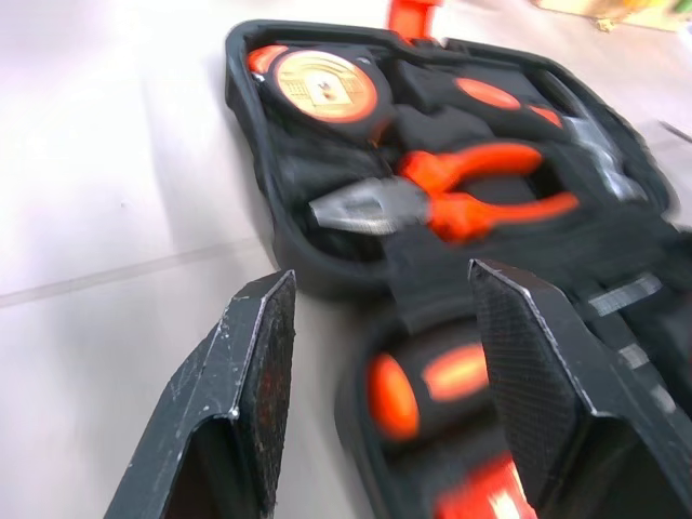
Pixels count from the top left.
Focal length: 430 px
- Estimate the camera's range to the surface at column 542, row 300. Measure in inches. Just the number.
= 2.8
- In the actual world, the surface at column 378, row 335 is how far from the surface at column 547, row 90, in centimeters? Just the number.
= 24.3
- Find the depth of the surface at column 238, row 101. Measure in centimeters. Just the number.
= 19.6
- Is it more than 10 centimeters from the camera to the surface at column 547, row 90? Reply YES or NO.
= YES
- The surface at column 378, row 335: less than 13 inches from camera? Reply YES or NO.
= YES
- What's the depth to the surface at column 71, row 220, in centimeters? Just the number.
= 15.5
